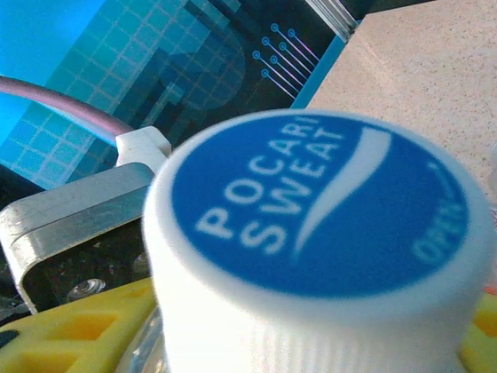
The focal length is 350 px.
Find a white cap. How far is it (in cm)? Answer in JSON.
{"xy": [319, 240], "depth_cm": 4.8}
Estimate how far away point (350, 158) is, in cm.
6.0
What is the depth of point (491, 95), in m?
0.430
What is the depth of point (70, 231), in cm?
8.9
